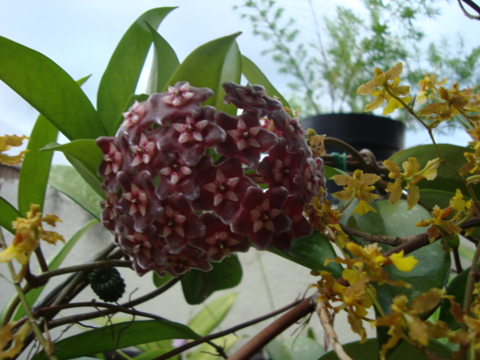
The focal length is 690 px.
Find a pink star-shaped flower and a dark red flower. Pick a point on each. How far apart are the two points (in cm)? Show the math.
Pink star-shaped flower: at (262, 215), depth ≈ 21.0 cm
Dark red flower: at (191, 136), depth ≈ 21.0 cm
Gap across the image ≈ 3.2 cm
Depth gap = 21.0 − 21.0 = 0.0 cm
Straight-line distance = √(gap across the image² + depth gap²) = √(3.2² + 0.0²) = 3.2 cm
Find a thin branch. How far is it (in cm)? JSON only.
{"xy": [112, 310], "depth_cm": 24.4}
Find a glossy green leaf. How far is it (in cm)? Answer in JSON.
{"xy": [37, 163], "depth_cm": 26.6}
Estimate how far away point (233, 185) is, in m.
0.210
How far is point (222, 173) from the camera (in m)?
0.211
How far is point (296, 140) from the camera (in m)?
0.222
